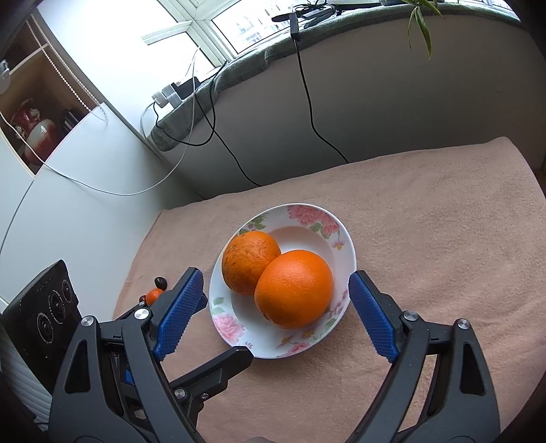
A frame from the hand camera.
Between point (363, 67) and point (110, 309), what's closest to the camera?
Answer: point (363, 67)
Between point (322, 44) and point (322, 300), what's closest to the camera?
Answer: point (322, 300)
Between point (181, 93) and point (354, 312), what's closest to the camera?
Answer: point (354, 312)
